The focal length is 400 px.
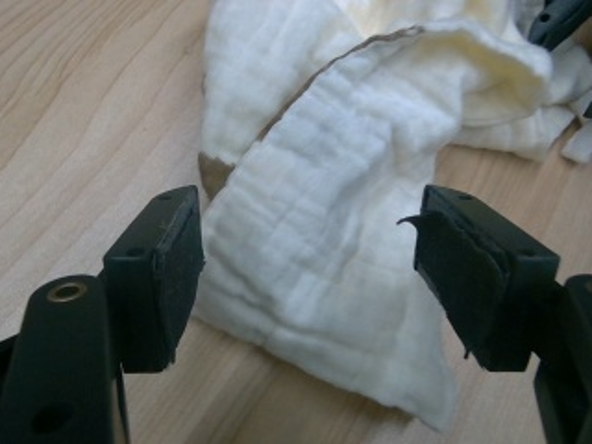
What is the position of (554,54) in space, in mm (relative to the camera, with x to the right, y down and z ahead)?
(110, -72, 174)

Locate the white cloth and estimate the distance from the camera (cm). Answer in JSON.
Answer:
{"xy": [324, 230], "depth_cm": 10.0}

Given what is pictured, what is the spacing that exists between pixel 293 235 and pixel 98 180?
73 mm

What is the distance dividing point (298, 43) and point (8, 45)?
113 mm

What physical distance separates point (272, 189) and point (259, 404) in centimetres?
5.9

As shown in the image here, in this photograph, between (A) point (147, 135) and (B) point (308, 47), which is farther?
(A) point (147, 135)

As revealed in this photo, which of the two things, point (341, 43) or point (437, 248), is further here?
point (341, 43)

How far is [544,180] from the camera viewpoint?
0.159 meters

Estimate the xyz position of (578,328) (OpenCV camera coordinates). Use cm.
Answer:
(4.1, 1.6, 6.0)

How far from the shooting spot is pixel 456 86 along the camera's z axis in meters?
0.126

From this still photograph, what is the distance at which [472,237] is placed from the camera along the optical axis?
76mm

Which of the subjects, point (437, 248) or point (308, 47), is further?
point (308, 47)

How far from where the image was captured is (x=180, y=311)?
0.074 metres

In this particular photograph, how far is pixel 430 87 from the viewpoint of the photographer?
4.83 inches

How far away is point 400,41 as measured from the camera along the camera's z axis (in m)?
0.112

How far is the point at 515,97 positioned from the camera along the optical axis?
0.458 feet

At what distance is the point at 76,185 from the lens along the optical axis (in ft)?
0.414
